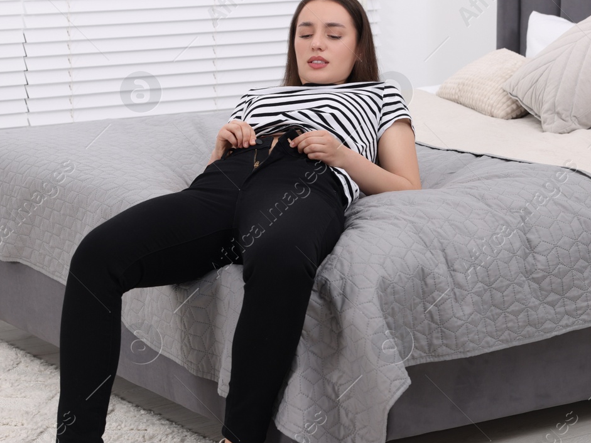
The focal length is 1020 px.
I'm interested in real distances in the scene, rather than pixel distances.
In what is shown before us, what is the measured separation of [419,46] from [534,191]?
2.65m

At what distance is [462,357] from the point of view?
1871mm

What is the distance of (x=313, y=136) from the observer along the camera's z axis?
1.96m

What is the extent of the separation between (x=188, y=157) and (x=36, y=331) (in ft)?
1.89

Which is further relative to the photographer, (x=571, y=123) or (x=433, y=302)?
(x=571, y=123)

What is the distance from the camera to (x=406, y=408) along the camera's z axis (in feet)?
6.17

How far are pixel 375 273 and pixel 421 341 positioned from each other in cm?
16

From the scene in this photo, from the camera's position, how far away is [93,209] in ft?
7.19

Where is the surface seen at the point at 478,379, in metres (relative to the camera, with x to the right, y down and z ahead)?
(0.35, 0.30, 1.96)

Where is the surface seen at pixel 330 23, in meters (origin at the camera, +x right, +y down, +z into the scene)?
(0.08, -0.43, 2.22)

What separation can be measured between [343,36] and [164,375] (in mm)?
827

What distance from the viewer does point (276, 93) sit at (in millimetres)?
2223

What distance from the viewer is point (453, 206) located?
6.46 ft

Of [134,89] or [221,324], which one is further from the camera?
[134,89]

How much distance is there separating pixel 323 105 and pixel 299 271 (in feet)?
1.84

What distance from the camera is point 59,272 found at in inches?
90.3

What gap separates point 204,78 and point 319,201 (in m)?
2.36

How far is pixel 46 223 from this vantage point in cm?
235

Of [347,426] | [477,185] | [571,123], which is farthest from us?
[571,123]

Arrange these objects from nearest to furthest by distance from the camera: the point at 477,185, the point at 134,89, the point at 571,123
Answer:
1. the point at 477,185
2. the point at 571,123
3. the point at 134,89

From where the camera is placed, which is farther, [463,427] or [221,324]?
[463,427]

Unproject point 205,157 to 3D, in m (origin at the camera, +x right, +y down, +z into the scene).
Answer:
(-0.23, -0.17, 2.61)

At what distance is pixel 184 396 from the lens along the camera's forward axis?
2.02 metres
